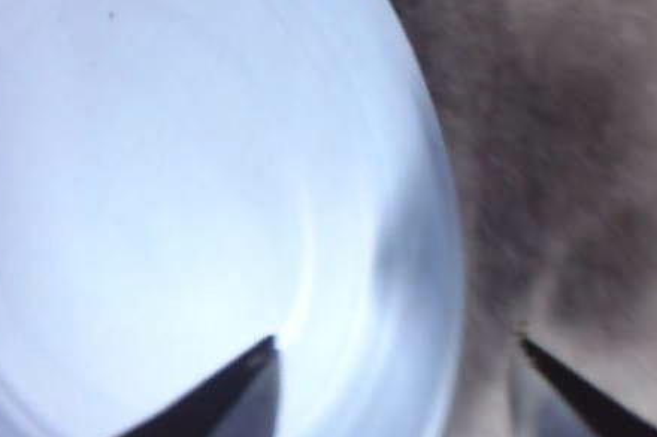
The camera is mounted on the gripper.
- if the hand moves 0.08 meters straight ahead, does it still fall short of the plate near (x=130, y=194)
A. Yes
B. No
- B
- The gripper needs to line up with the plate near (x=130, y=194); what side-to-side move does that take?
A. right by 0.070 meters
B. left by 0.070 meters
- B
